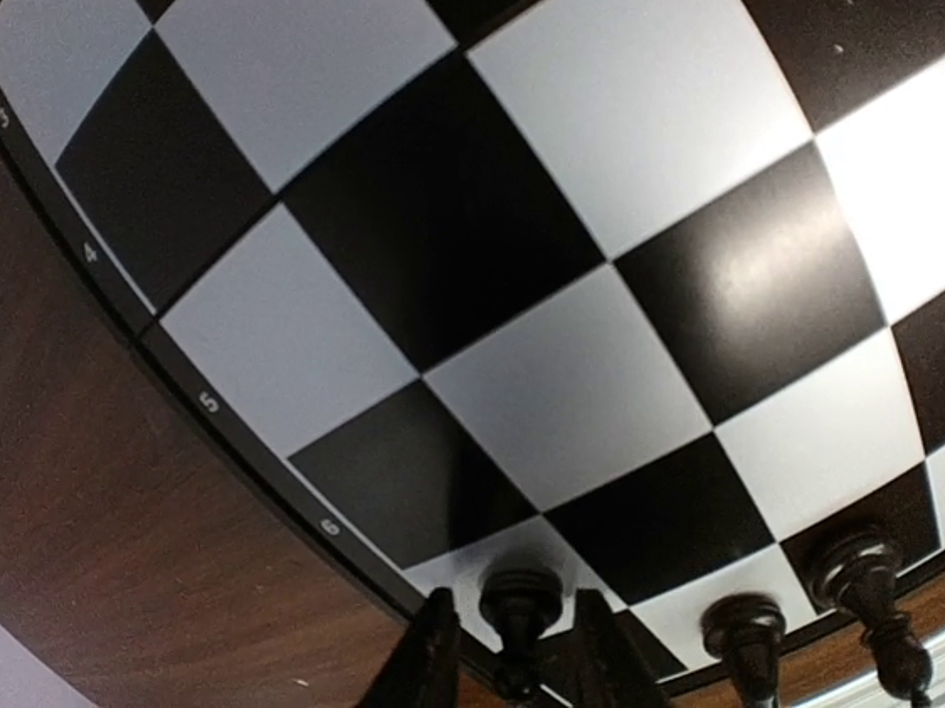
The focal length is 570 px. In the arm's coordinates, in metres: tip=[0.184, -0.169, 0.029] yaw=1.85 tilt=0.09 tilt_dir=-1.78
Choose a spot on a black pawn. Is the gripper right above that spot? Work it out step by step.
Black pawn: pixel (744, 624)
Where the gripper would land: (517, 614)
Offset right in the picture ≈ 0.046 m
Offset up in the picture ≈ -0.008 m
Picture right, in the arm's axes = (cos(yaw), sin(yaw)) = (cos(1.85), sin(1.85)) = (-0.276, 0.961)
Picture up, in the arm's axes = (-sin(yaw), cos(yaw)) = (-0.961, -0.276)
Move = offset right · picture right + offset up · picture up = 0.046 · (-0.276, 0.961) + (-0.008) · (-0.961, -0.276) = (-0.005, 0.046) m
New position = tip + move = (0.184, -0.169) + (-0.005, 0.046) = (0.179, -0.123) m
Length of the move = √((-0.005)² + 0.046²) = 0.046 m
Lined up (within 0.02 m)? 0.046 ≥ 0.02, so no
